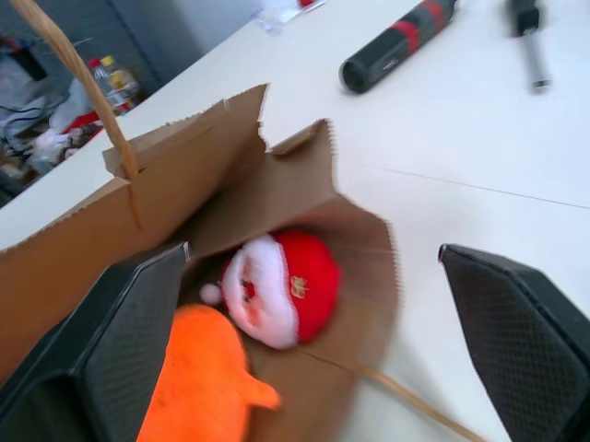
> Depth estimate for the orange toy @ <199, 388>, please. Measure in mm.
155
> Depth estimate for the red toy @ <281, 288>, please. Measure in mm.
185
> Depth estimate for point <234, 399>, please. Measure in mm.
157
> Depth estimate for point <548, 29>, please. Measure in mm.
350
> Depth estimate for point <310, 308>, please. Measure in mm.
188
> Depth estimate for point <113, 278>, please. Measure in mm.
71
